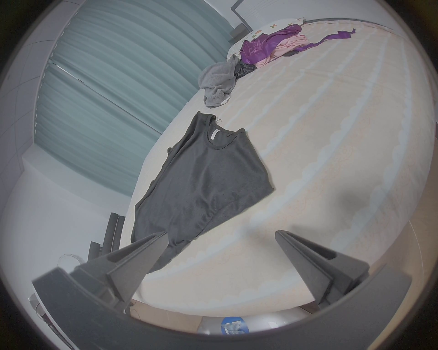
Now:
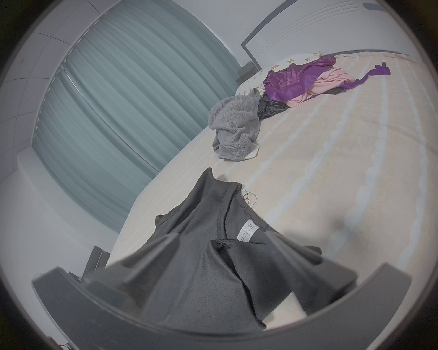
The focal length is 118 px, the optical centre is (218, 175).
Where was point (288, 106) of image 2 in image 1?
[256, 67]
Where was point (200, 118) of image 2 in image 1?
[195, 79]
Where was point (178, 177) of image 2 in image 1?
[180, 128]
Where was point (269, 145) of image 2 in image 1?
[235, 94]
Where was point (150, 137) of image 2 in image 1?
[150, 103]
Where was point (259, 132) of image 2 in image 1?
[234, 87]
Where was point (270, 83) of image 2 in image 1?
[243, 51]
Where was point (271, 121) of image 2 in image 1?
[242, 79]
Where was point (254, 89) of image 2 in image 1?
[233, 55]
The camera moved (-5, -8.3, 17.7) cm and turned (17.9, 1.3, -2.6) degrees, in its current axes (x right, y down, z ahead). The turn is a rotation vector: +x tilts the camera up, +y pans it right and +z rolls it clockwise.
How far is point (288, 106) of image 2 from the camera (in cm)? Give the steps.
Same point in image 1: (256, 67)
Lens distortion: too large to triangulate
Depth by eye: about 28.6 cm
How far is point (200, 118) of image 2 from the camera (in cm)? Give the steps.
Same point in image 1: (195, 79)
Lens distortion: too large to triangulate
Depth by eye: about 130.1 cm
